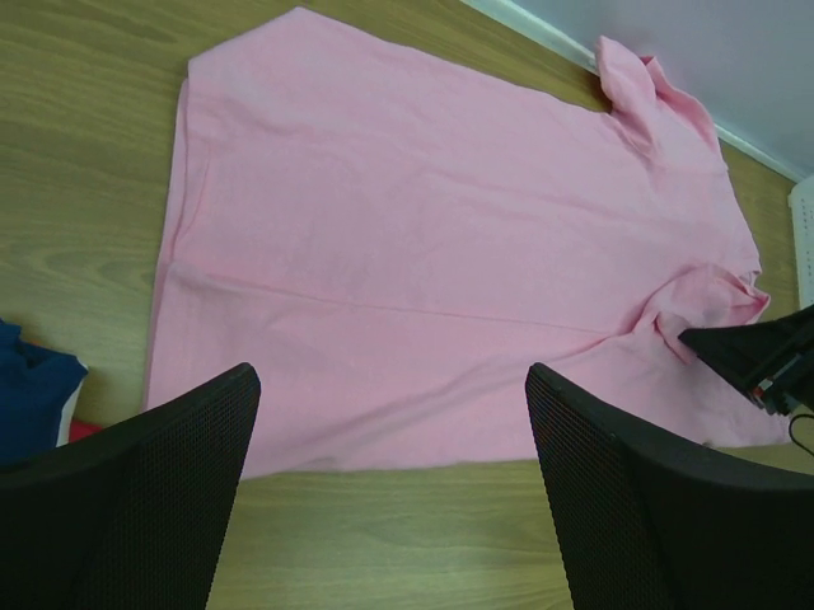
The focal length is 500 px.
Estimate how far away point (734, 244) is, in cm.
59.2
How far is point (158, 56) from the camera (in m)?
0.325
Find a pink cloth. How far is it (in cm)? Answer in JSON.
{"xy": [402, 228], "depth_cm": 38.7}
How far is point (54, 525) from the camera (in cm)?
6.5
